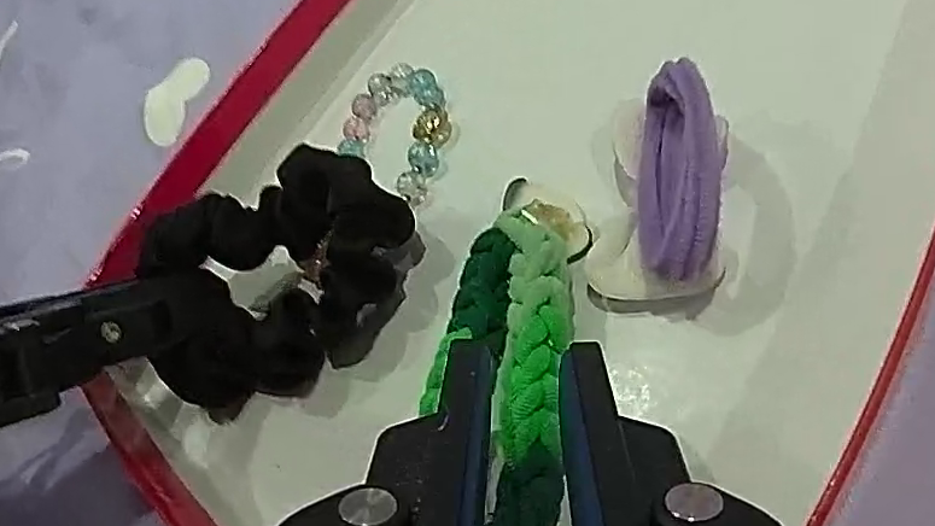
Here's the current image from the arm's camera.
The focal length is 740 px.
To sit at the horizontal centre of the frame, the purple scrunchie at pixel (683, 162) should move left.
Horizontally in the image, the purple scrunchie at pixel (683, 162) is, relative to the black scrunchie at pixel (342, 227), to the right.
